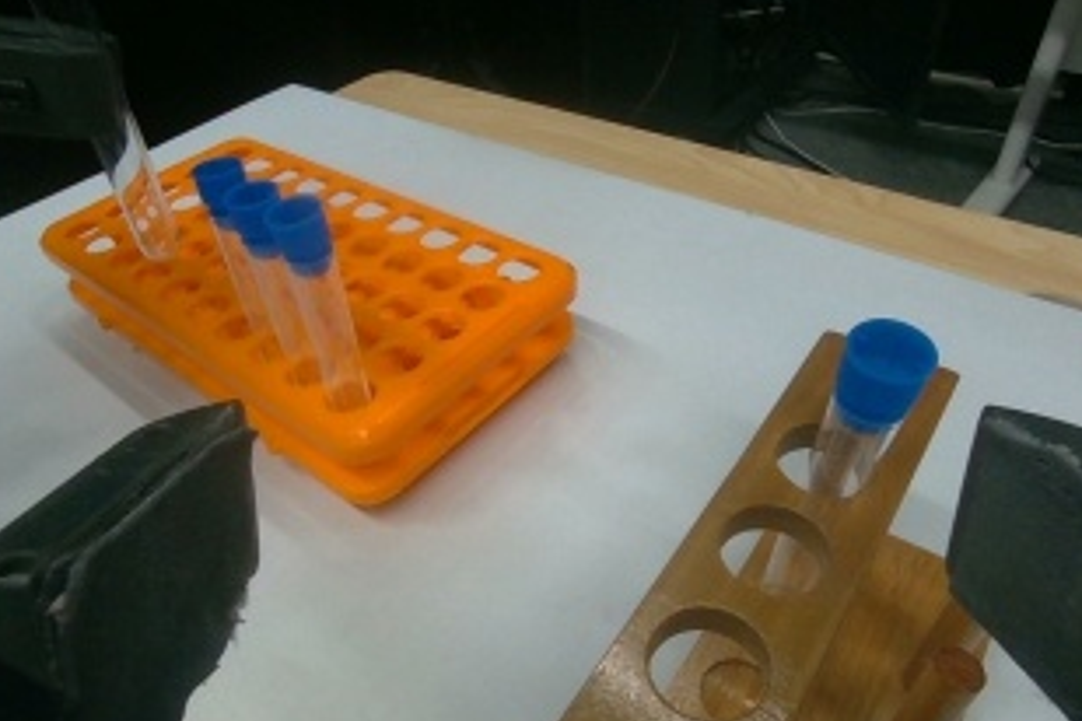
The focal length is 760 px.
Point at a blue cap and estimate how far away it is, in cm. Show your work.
Position in the image: (887, 362)
Edge pixels: (870, 429), (900, 324)
Apparent size = sqrt((900 - 870)^2 + (429 - 324)^2) = 109 px
Physical size: about 2.0 cm
Distance from the camera = focal length * physical size / apparent size = 760 * 2.0 / 109 = 13.9 cm
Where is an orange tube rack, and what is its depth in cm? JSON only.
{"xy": [460, 295], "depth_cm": 29.7}
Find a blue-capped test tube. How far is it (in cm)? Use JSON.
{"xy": [295, 218], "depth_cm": 21.6}
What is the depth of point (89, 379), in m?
0.35
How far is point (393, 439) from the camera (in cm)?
25.5
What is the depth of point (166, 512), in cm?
6.9
